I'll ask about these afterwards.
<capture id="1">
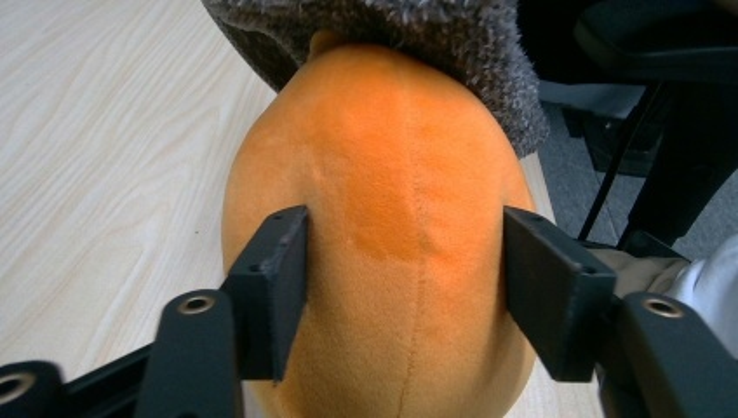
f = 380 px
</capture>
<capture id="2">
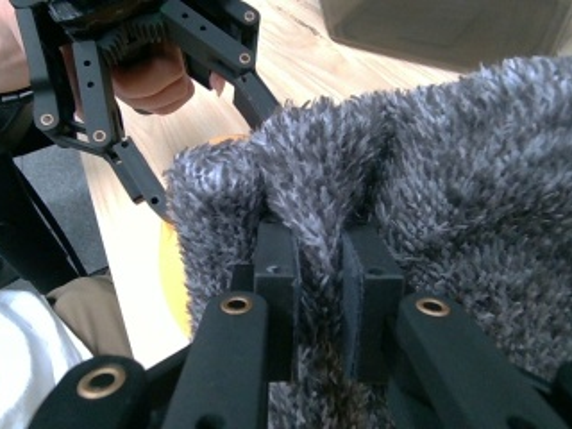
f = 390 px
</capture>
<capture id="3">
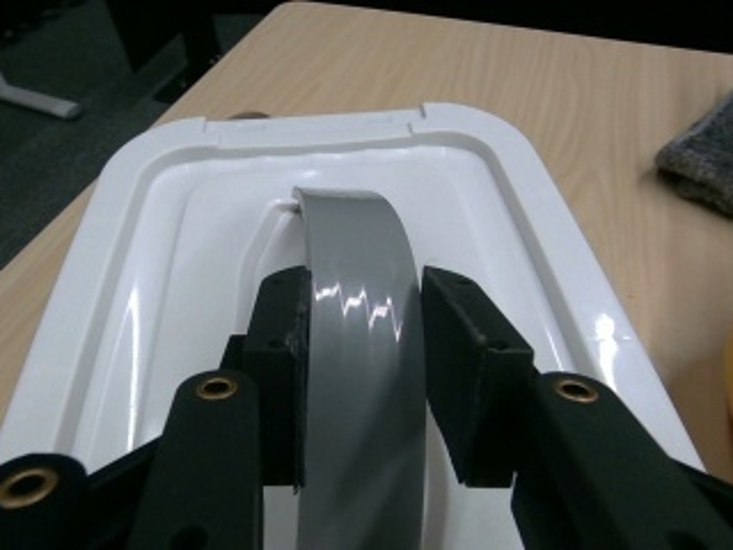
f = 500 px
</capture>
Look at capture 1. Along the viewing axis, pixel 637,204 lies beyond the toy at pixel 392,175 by 14.5 inches.
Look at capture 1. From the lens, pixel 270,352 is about 2.6 inches away.
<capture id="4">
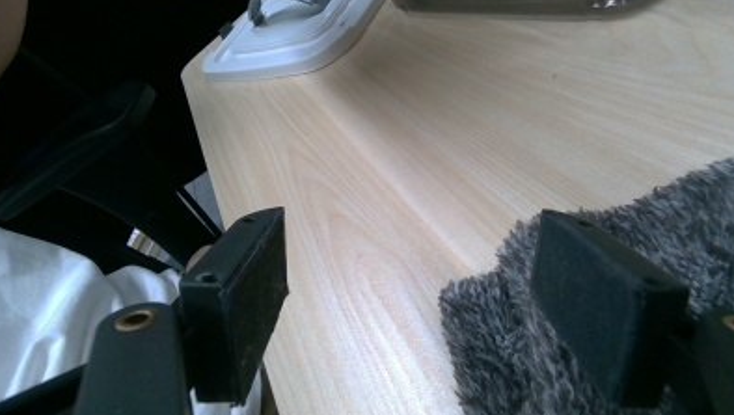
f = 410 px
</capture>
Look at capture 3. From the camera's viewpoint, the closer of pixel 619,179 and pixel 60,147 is pixel 619,179.
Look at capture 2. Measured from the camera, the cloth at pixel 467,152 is 3.4 inches away.
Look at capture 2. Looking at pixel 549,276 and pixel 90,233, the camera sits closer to pixel 549,276.
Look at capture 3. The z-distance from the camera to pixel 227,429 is 2.3 inches.
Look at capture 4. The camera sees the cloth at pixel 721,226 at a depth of 4.1 inches.
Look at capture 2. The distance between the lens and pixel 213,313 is 2.5 inches.
